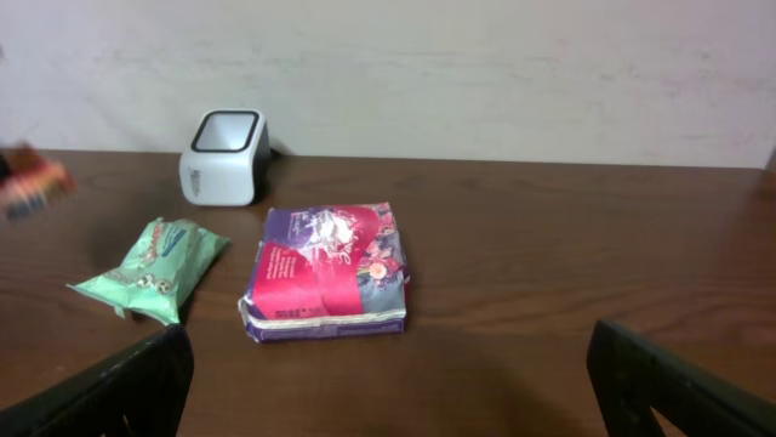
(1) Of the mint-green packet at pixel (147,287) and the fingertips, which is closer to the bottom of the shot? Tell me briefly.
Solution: The fingertips are nearer the bottom of the shot than the mint-green packet at pixel (147,287).
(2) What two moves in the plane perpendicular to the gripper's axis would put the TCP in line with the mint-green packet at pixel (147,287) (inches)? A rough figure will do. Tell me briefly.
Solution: It's 7in left and 4in down in the gripper's frame.
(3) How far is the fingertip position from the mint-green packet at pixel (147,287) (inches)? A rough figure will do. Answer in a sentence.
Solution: The separation between the fingertips and the mint-green packet at pixel (147,287) measures 11in.
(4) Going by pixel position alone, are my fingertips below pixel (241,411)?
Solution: No.
